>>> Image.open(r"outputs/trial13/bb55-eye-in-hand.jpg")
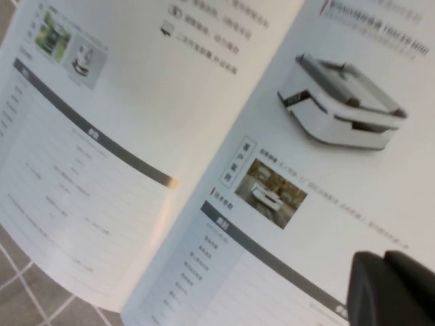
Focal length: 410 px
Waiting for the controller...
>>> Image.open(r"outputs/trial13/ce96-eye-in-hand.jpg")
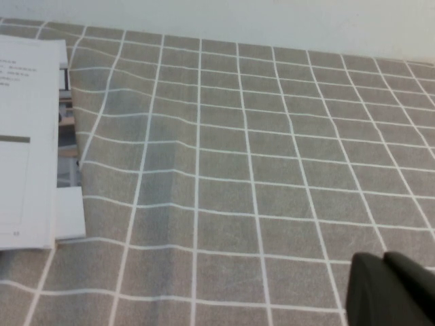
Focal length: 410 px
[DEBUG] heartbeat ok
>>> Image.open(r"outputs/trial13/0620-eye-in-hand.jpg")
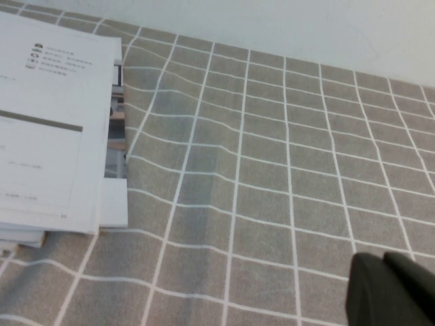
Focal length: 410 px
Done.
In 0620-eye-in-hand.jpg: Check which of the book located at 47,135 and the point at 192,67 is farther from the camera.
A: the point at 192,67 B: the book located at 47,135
A
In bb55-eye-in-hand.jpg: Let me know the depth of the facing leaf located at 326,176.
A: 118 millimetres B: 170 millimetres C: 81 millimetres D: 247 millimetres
D
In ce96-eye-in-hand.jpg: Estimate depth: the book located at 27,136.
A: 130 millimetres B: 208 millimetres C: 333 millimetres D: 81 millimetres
C
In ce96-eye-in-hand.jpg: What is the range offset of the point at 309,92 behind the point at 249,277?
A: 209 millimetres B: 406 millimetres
A
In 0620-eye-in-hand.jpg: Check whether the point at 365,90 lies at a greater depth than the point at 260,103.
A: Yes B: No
A
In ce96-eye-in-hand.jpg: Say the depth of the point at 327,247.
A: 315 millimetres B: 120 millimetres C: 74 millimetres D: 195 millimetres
A
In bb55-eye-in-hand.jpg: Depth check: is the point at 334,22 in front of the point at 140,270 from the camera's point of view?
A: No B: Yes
B
